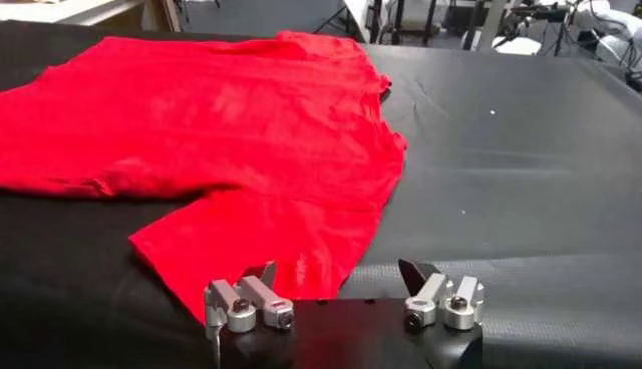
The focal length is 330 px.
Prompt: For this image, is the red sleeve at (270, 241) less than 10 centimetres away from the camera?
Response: No

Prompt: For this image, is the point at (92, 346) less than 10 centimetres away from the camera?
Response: No

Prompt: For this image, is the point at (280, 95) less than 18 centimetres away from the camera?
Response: No

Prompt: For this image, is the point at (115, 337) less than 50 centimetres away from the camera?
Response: Yes

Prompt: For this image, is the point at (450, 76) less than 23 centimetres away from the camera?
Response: No

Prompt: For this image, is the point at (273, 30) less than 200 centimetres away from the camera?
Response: No

